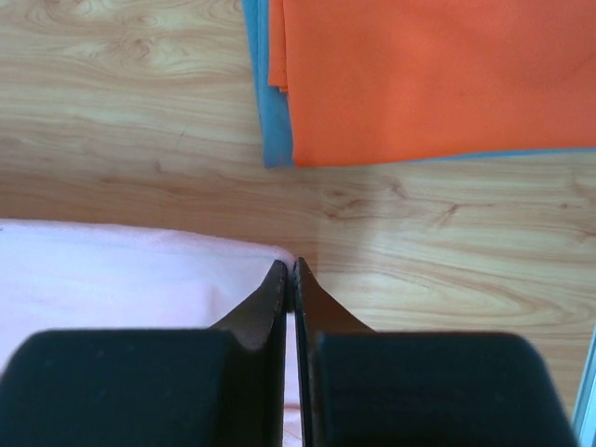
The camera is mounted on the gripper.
- which farther the point at (518,15) or the point at (125,296): The point at (125,296).
- farther one between the point at (432,348) and the point at (285,270): The point at (285,270).
- viewer distance to the point at (97,57): 9 inches.
